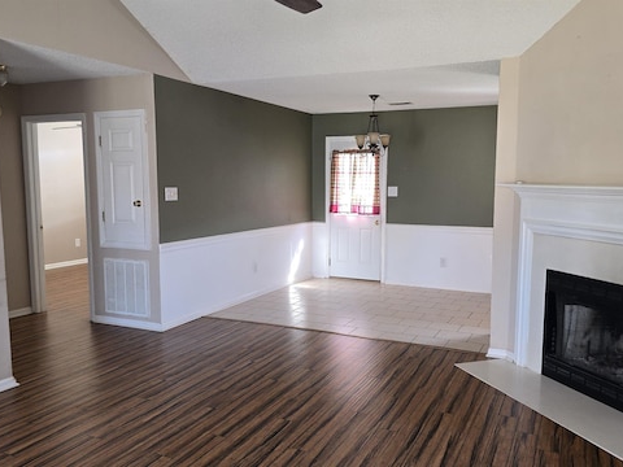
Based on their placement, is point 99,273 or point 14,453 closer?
point 14,453

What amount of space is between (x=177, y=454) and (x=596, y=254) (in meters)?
2.78

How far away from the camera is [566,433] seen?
2.94 metres

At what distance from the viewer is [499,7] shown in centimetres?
357

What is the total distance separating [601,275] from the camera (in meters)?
3.32

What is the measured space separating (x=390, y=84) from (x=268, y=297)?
2.84 meters

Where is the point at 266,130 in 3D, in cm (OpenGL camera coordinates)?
(-54, 126, -644)

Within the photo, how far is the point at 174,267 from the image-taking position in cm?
507

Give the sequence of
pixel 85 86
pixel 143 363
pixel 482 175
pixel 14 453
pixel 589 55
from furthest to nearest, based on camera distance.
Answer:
pixel 482 175, pixel 85 86, pixel 143 363, pixel 589 55, pixel 14 453

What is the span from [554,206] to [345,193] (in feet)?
13.2

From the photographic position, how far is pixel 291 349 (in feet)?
14.5

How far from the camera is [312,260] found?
25.4ft

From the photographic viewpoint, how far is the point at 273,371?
3.93m

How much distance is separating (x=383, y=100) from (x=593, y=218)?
131 inches

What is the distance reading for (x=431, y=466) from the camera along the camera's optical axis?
2.62m

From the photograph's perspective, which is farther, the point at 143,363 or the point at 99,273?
the point at 99,273

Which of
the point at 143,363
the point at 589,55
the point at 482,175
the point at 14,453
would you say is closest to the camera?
the point at 14,453

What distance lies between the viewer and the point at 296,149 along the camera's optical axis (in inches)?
283

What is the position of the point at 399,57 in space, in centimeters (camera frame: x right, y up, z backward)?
(71, 142, -426)

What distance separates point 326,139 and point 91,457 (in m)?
5.56

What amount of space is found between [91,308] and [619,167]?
4731 millimetres

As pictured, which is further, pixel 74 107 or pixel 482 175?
pixel 482 175

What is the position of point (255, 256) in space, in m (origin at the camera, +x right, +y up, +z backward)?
(-0.67, -0.27, -6.33)
